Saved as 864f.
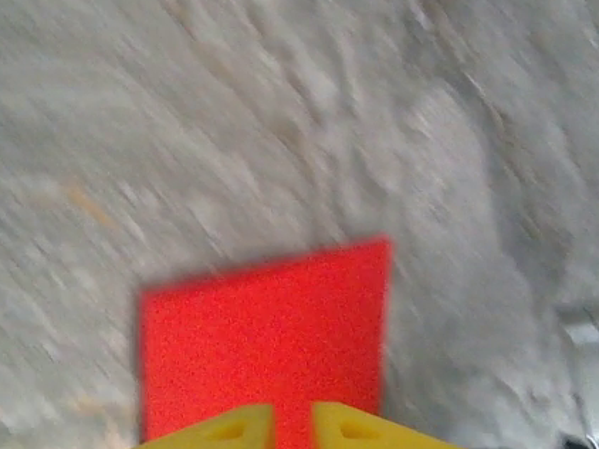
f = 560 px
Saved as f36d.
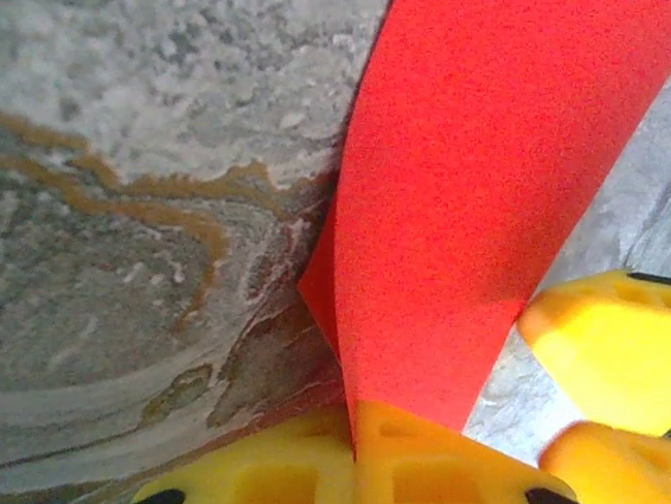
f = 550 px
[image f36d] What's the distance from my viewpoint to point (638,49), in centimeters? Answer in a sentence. Along the camera's viewing axis, point (638,49) is 11 centimeters out.
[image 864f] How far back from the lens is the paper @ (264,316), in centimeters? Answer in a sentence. In camera coordinates, the paper @ (264,316) has a depth of 17 centimeters.
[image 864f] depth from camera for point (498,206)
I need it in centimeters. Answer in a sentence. The estimated depth of point (498,206) from the camera is 25 centimeters.
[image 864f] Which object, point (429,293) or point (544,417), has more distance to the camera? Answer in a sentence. Of the two, point (429,293) and point (544,417), the farther is point (544,417).
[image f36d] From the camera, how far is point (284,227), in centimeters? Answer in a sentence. From the lens, point (284,227) is about 7 centimeters away.
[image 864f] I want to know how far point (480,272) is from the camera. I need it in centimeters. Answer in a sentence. From the lens, point (480,272) is about 25 centimeters away.
